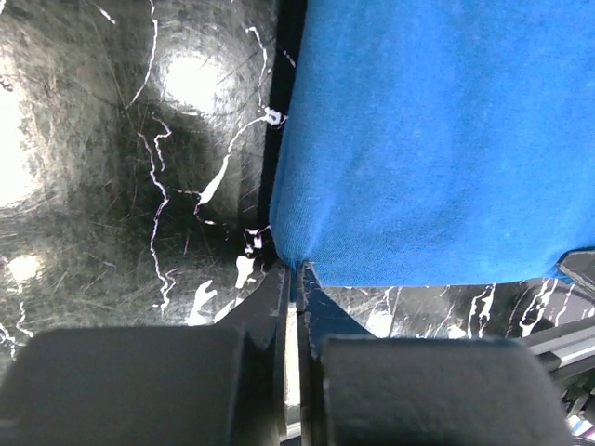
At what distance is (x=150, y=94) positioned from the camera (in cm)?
10.7

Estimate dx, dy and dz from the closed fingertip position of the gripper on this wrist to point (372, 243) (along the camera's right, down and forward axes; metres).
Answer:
(0.032, -0.012, 0.001)

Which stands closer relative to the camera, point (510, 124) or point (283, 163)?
point (283, 163)

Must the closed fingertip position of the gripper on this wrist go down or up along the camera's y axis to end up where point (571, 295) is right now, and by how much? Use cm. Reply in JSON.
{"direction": "down", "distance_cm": 3.4}

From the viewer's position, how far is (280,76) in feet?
0.40

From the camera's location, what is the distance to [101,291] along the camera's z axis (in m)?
0.12

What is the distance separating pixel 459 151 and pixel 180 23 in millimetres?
113

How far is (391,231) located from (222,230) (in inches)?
2.72

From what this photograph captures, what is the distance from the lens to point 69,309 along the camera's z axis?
0.401 feet

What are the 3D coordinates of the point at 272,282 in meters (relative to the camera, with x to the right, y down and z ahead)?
(-0.008, 0.018, 0.117)

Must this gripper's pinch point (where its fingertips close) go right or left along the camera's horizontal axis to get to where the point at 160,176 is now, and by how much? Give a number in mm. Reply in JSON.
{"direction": "left", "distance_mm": 43}

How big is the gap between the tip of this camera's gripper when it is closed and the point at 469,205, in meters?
0.08

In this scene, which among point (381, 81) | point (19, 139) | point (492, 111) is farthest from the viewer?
point (492, 111)

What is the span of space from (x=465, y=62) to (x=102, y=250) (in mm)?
144

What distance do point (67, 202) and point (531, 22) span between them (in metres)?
0.17

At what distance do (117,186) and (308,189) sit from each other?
0.06m

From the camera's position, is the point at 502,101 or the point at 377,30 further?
the point at 502,101

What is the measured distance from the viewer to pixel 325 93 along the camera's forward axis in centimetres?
11.9

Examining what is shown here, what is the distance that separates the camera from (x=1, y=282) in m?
0.11

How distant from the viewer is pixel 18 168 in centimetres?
10.1

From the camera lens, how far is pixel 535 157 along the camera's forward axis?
167 millimetres

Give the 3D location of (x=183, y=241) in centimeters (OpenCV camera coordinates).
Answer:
(-4.1, 0.5, 12.9)

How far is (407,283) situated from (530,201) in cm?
7.6

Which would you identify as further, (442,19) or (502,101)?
(502,101)

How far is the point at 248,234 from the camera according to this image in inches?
5.48

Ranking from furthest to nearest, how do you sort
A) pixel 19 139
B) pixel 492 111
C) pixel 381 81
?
pixel 492 111
pixel 381 81
pixel 19 139

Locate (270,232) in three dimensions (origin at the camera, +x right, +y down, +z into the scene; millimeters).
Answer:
(-11, 3, 143)
